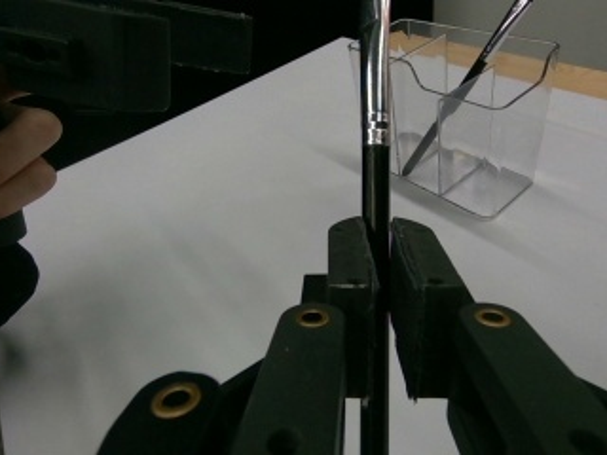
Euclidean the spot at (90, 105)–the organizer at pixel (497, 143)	21.5 cm
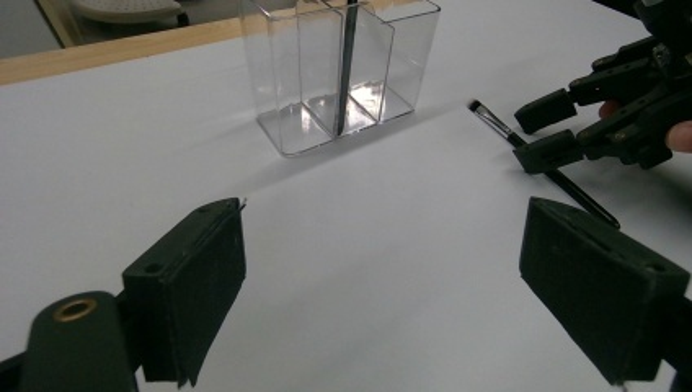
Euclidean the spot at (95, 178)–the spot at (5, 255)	6.5 cm
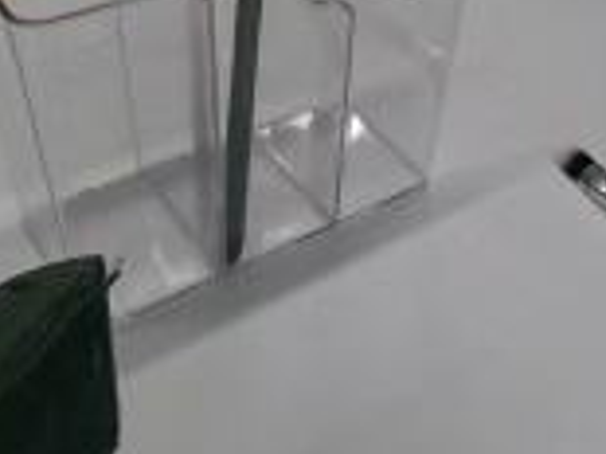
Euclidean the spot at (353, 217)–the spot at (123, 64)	11.2 cm
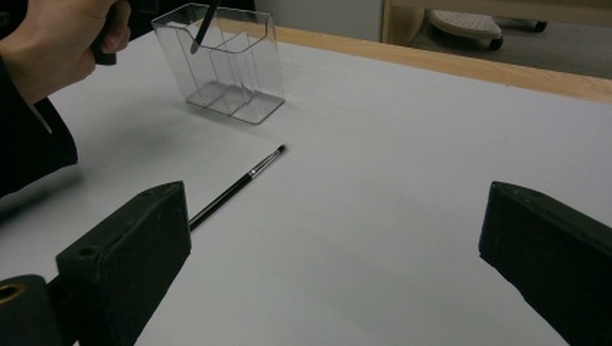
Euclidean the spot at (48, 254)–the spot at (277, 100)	26.2 cm
